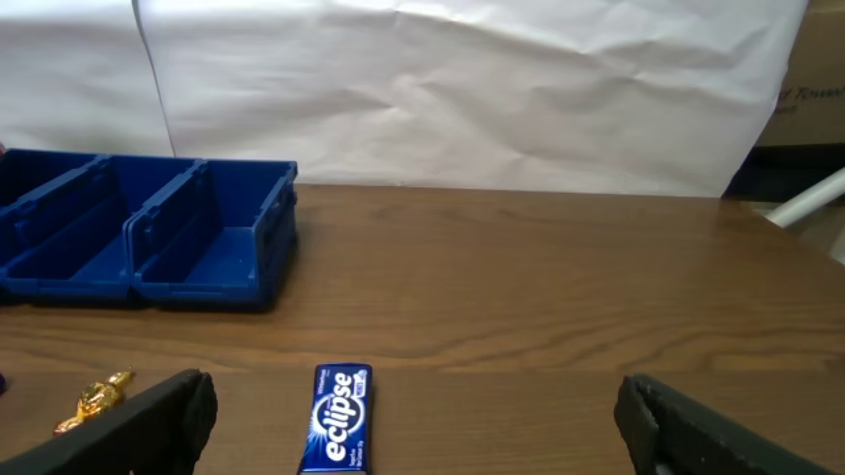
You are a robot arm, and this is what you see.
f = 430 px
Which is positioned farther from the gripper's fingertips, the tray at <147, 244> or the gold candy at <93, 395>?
The tray.
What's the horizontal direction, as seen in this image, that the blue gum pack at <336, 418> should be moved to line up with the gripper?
Right.
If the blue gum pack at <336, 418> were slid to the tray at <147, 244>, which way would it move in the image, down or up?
Up.
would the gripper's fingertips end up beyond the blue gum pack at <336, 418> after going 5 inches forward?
Yes.
